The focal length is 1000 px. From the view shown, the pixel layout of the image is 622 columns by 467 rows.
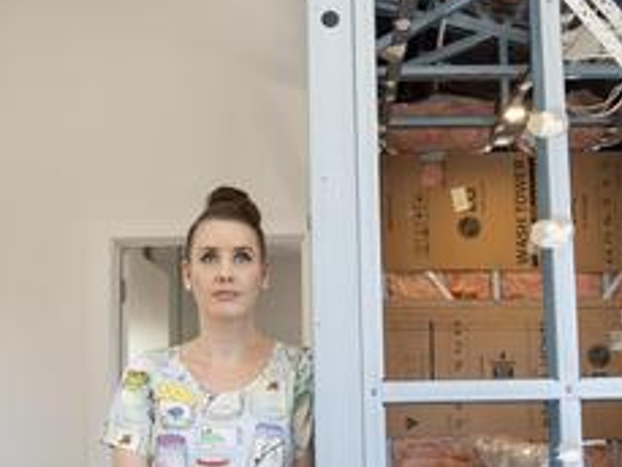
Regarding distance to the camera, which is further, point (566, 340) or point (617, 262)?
point (617, 262)

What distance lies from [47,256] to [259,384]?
8.90 feet

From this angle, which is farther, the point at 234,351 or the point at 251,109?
the point at 251,109

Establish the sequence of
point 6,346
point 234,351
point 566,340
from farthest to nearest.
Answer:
point 6,346, point 234,351, point 566,340

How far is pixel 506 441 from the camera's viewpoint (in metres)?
4.13

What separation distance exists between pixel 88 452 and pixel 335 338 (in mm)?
2976

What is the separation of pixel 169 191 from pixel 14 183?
2.11ft

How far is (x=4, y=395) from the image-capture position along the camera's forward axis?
4.01m

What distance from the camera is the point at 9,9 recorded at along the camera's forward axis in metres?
4.27

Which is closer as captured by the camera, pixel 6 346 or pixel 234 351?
pixel 234 351

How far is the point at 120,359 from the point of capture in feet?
13.6

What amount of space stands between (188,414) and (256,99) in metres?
2.71

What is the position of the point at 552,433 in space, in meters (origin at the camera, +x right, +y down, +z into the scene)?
(0.31, 0.25, 1.25)

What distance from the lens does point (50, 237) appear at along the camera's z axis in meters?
4.11

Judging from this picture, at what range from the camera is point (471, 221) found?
4.64 meters

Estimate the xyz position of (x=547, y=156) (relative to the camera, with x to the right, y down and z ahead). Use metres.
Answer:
(0.31, -0.10, 1.29)

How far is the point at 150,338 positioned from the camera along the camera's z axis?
5485 millimetres

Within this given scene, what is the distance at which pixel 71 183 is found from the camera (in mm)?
4145

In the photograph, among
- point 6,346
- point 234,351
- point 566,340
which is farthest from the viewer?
point 6,346

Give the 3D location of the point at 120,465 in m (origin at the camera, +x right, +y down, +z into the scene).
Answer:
(-0.30, 0.37, 1.56)

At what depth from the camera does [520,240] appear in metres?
4.65

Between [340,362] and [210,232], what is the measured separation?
0.48 meters

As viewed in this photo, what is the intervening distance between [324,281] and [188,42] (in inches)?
124
